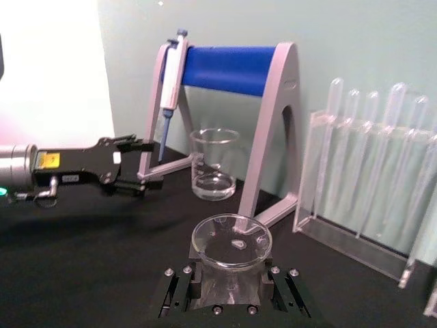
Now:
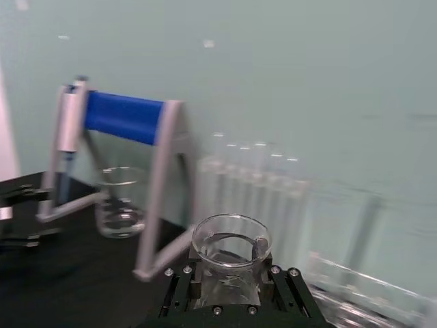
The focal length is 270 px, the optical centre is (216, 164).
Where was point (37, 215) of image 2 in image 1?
[138, 173]
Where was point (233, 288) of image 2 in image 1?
moved
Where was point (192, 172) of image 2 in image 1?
[296, 130]
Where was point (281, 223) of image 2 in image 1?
[408, 192]
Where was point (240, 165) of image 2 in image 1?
[362, 117]
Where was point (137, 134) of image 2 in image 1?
[240, 85]
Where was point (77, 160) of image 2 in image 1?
[171, 124]
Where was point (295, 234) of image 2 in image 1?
[427, 206]
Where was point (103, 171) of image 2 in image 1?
[198, 131]
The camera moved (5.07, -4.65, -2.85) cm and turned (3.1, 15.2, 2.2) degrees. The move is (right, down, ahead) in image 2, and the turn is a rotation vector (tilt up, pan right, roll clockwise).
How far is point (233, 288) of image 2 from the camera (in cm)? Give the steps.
Same point in image 1: it moved, so can't triangulate
Depth by eye ≈ 14.2 cm
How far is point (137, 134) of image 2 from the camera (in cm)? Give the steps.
Same point in image 1: (240, 85)
Lens distortion: small
Without the rotation = (240, 85) rotated by (-3.1, -15.2, -2.2) degrees = (165, 100)
Parallax in y = 100 - 134 = -34 px
Pixels from centre = 100 - 164 = -64 px
Depth = (focal length × move down - pixels from centre × move ahead) / parallax = (270 × (-4.65) - (-64) × (-2.85)) / (-34) = (-1255.5 - 182.4) / (-34) = -1437.9 / (-34) = 42.3 cm
